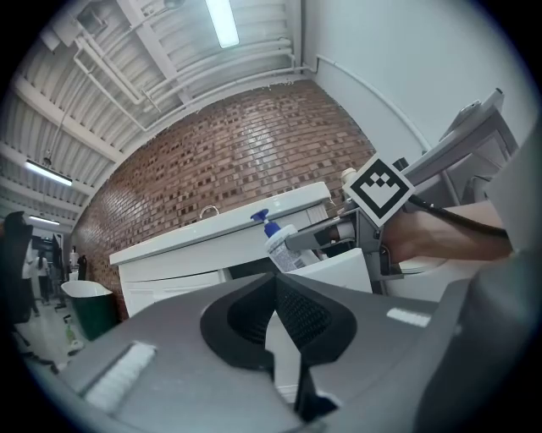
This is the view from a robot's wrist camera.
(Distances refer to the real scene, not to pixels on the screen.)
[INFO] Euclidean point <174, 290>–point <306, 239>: 18.9 in
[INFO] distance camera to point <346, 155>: 34.8 in
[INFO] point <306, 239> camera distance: 7.4 in
